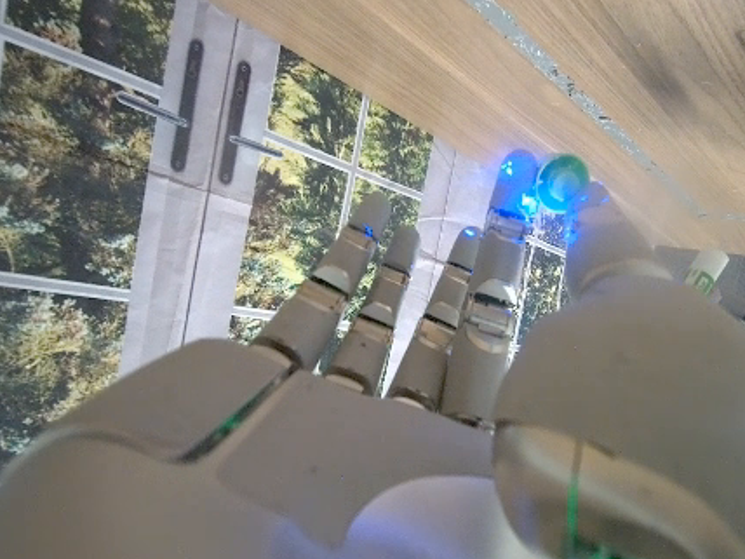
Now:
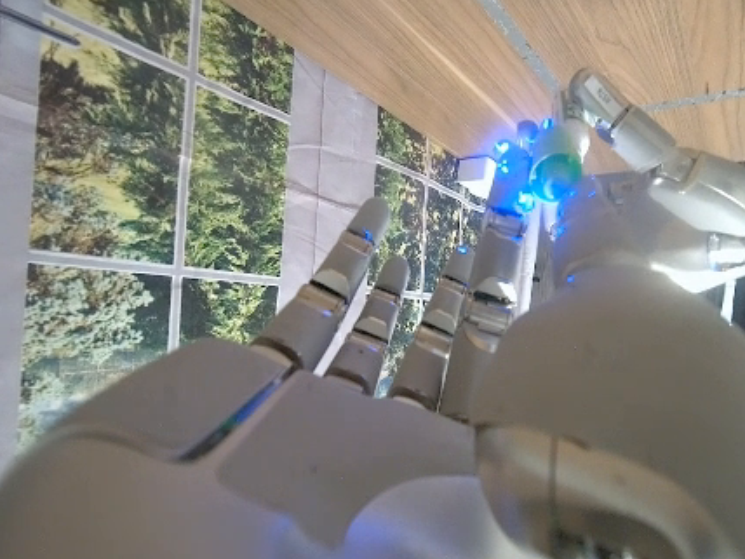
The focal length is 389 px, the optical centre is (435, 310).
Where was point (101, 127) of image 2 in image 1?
[288, 216]
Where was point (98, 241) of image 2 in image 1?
[275, 299]
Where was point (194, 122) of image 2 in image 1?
[350, 206]
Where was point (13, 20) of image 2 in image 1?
[245, 145]
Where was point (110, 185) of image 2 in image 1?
[288, 258]
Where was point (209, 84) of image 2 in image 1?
[365, 174]
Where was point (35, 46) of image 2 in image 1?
[256, 161]
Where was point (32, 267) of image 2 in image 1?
[233, 318]
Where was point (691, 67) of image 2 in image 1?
out of view
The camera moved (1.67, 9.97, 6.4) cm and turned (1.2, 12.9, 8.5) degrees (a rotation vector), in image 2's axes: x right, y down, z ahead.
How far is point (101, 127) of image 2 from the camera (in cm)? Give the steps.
Same point in image 1: (288, 216)
Lens distortion: small, but non-square pixels can throw off triangulation
Depth by eye ≈ 37.8 cm
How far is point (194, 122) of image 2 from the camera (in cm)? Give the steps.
Same point in image 1: (350, 206)
Lens distortion: small, but non-square pixels can throw off triangulation
Depth by eye ≈ 43.6 cm
